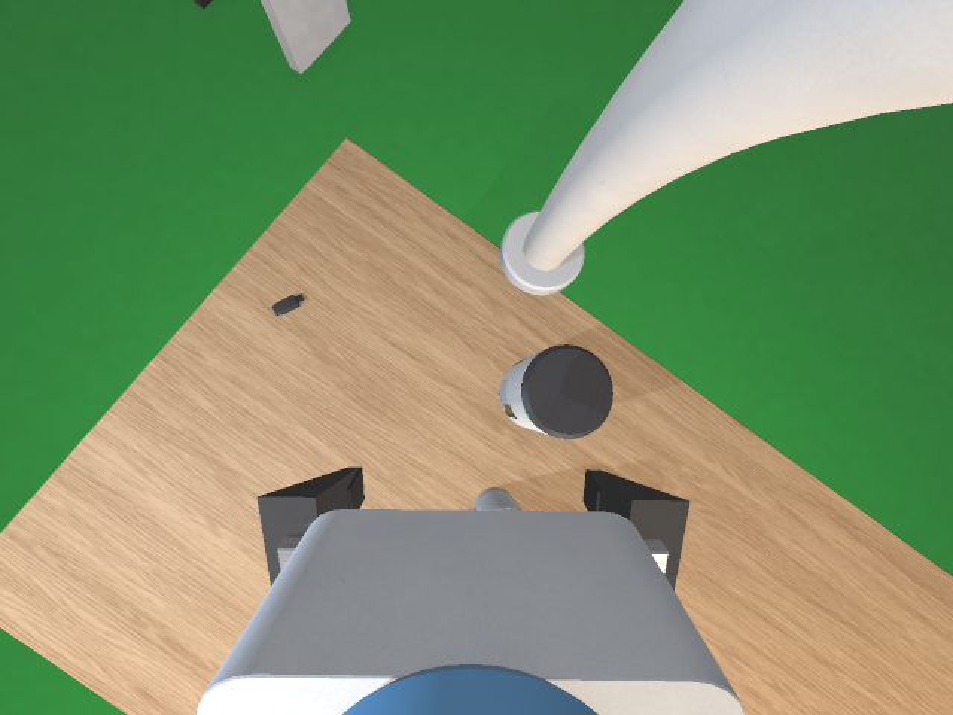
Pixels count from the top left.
pre-approach gripper alignment for the plug at [288, 304]: 18.9 cm to the left; 5.6 cm up
tool-frame move to the can at [559, 392]: 6.4 cm to the right; 0.1 cm up; 12.0 cm forward
side shift to align with the spot at pixel [134, 666]: 30.4 cm to the left
fingertip line-up move for the spot at pixel [389, 313]: 9.0 cm to the left; 4.5 cm up
the spot at pixel [134, 666] offset above or below gripper aim (wrist camera): 25.2 cm down
range to the spot at pixel [288, 364] from gripper tips: 28.2 cm
camera-to-plug at [288, 304] distance: 37.1 cm
